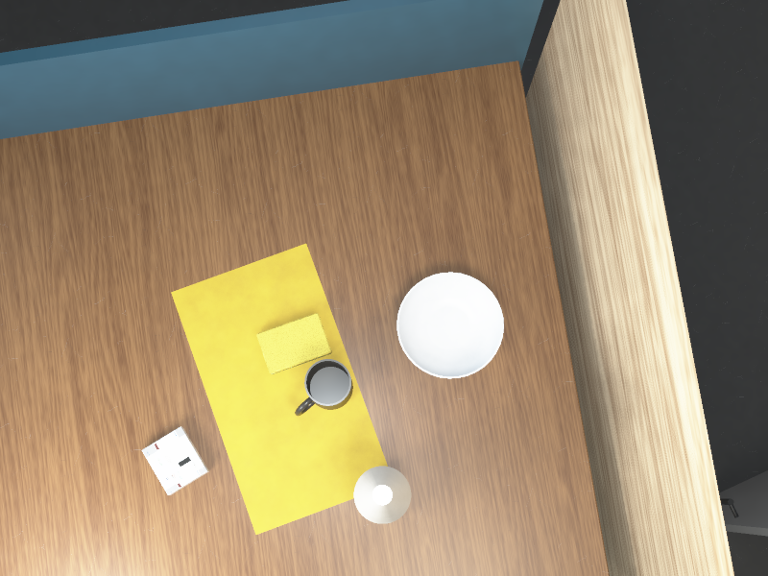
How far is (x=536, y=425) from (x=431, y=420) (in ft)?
0.587

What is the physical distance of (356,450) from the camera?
7.797 ft

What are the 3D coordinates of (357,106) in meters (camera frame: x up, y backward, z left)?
(0.322, -2.464, 0.047)

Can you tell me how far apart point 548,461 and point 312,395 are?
418 mm

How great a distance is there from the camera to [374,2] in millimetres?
2098

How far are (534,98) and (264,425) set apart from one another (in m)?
0.841

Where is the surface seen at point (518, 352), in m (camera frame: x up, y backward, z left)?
(-0.112, -2.401, -0.232)

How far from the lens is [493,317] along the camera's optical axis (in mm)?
2382

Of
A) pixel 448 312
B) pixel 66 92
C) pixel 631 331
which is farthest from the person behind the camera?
pixel 448 312

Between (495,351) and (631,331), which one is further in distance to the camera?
(495,351)

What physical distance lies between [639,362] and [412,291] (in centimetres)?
46.6

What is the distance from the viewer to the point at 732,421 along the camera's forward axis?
3.053 meters

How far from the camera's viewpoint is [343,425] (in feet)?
7.817

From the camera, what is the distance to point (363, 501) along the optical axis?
2.110 m

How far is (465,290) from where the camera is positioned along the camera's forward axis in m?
2.397

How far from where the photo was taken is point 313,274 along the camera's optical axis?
242.1 cm

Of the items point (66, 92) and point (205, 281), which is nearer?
point (66, 92)
